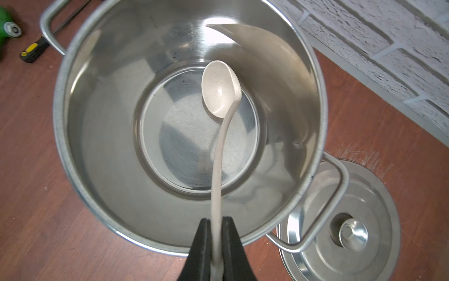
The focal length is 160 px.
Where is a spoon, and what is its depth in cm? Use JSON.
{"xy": [220, 85], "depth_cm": 25.4}
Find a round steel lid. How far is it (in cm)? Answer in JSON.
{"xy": [353, 251], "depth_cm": 29.5}
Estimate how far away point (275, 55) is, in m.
0.20
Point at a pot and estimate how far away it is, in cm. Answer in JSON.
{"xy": [136, 130], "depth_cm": 30.0}
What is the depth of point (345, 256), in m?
0.30
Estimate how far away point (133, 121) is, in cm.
29.6
